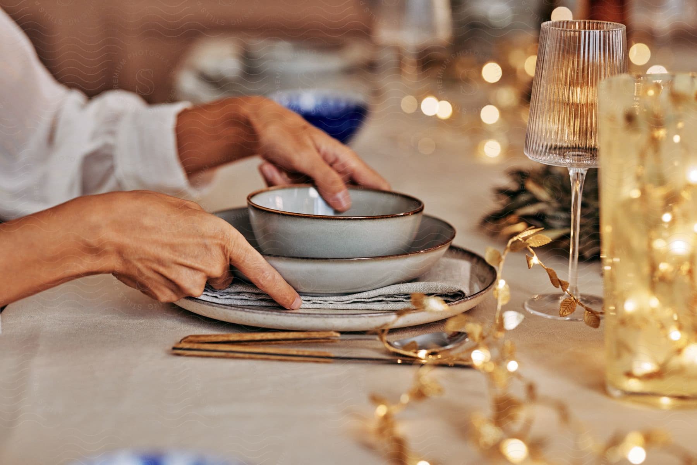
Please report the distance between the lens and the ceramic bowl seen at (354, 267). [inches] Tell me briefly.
Depth: 33.6 inches.
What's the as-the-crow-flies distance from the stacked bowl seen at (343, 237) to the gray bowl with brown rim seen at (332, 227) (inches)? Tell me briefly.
Around 0.5 inches.
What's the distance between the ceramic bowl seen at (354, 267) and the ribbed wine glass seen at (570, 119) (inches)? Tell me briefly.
9.1 inches
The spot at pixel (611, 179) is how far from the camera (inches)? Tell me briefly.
Somewhere near 29.0 inches.
